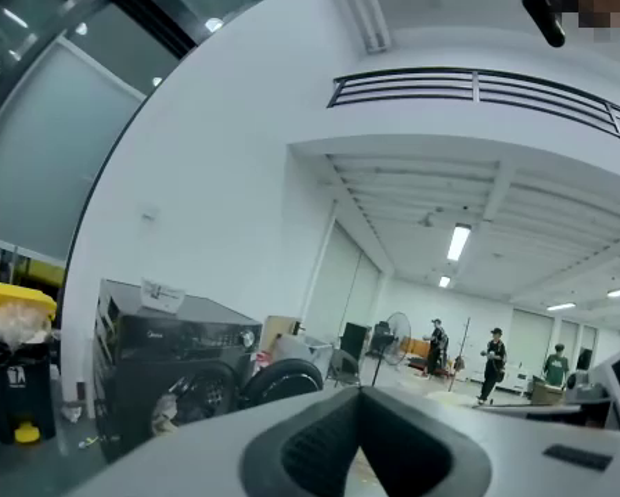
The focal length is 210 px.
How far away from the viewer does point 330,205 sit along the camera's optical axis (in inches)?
113.30

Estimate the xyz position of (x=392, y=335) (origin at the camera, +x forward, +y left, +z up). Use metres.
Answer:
(2.545, -1.117, -1.199)

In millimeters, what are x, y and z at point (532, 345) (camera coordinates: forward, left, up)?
(3261, -5982, -2451)

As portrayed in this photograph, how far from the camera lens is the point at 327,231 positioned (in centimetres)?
286.3

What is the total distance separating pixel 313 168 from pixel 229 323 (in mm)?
2094

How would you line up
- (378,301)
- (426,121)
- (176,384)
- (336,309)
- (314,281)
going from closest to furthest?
(176,384) → (426,121) → (314,281) → (336,309) → (378,301)

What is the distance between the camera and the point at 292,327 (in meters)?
2.455

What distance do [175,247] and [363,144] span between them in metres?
1.648

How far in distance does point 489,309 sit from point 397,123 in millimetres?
5549

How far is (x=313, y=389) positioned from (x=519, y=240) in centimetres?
324.3

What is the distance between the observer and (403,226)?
3.339 m

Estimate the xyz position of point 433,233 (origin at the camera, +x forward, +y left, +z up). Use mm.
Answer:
(3088, -2025, 314)

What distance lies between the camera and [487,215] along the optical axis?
1.799 meters

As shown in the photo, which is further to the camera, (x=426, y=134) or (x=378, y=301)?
(x=378, y=301)

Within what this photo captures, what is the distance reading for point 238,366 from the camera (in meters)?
0.811

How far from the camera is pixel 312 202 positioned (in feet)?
8.320

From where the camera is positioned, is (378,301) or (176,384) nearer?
(176,384)

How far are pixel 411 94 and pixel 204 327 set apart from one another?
2.316 meters

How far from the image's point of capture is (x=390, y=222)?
338.0cm

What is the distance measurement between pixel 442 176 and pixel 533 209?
44.29 inches

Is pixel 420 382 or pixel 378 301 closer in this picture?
pixel 420 382

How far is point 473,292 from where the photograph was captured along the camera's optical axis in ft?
14.518

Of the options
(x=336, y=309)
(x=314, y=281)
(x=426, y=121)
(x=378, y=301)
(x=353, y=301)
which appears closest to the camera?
(x=426, y=121)
